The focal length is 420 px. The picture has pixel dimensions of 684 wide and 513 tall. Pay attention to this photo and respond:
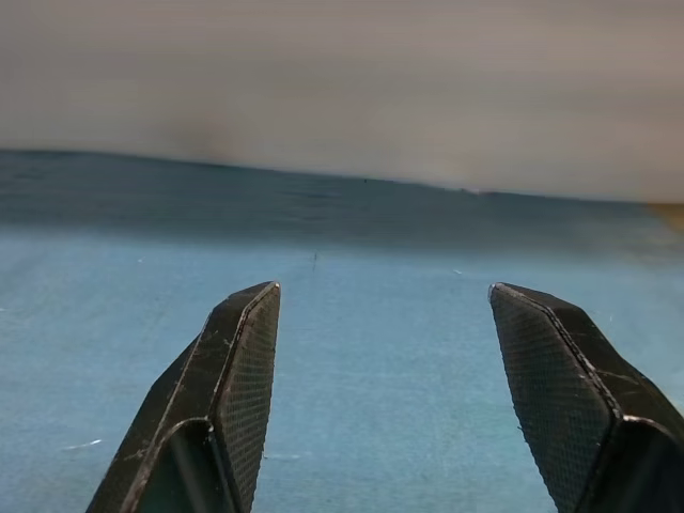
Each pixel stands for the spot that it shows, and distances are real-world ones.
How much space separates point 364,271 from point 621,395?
0.861 feet

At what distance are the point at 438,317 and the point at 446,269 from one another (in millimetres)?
65

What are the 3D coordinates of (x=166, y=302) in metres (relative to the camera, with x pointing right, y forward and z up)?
(-0.111, 0.276, -0.030)

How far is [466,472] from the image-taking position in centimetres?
18.6

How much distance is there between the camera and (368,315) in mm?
278

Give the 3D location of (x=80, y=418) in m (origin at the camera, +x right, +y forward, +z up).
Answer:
(-0.120, 0.198, -0.076)

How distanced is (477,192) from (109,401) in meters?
0.41

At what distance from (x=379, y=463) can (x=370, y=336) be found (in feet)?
0.28

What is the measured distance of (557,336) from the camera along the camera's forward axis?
75mm

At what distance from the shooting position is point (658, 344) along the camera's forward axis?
267 mm

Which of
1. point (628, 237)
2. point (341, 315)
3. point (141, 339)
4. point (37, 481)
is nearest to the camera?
point (37, 481)

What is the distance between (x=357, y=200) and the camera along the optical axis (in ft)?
1.44

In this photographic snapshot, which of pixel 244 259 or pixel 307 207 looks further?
pixel 307 207

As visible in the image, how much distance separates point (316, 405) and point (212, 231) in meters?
0.20

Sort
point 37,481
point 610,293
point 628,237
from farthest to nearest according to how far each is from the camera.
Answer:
point 628,237 > point 610,293 > point 37,481

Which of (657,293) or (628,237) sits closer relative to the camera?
(657,293)

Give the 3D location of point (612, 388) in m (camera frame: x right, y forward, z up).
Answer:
(0.042, 0.063, -0.020)

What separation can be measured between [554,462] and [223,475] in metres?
0.06

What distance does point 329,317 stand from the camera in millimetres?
273

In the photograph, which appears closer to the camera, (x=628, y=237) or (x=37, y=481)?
(x=37, y=481)

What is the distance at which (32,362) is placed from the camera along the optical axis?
22.6 cm

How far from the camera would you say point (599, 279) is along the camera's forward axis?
33.3 centimetres

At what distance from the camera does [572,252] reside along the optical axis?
368 millimetres
